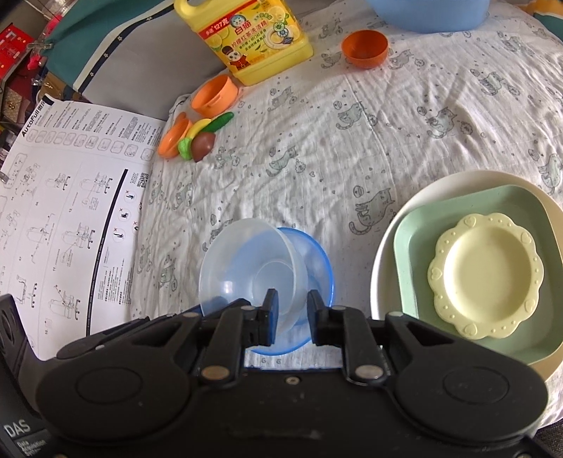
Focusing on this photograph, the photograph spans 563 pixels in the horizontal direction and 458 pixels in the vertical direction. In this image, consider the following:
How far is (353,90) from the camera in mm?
300

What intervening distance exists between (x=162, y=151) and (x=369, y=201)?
1.428ft

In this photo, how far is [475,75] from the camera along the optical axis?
0.713 ft

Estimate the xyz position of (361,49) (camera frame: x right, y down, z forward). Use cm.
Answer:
(10.1, -26.4, 30.0)

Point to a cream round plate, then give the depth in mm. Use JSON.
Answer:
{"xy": [391, 240], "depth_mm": 201}

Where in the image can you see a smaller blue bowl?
[322,268]

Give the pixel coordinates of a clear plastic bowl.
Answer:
(243, 254)

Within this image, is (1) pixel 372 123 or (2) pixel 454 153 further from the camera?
(1) pixel 372 123

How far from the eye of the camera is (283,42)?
343 millimetres

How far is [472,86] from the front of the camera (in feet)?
0.71

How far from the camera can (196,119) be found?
469mm

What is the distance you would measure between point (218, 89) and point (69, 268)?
1.582 feet

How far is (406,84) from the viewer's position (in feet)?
0.86

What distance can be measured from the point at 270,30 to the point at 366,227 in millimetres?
341

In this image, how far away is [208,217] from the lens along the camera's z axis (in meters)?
0.34

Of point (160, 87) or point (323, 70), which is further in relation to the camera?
point (160, 87)

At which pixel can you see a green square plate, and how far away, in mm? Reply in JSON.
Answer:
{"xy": [422, 226], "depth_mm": 197}

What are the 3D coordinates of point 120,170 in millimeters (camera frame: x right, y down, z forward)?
(-416, -152, 524)

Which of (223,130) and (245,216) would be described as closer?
(245,216)

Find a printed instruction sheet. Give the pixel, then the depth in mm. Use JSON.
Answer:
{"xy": [70, 211], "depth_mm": 433}

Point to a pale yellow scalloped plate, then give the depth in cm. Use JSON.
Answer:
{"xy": [489, 268], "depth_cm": 15.9}

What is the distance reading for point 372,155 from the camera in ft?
0.84

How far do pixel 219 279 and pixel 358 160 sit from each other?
183 mm
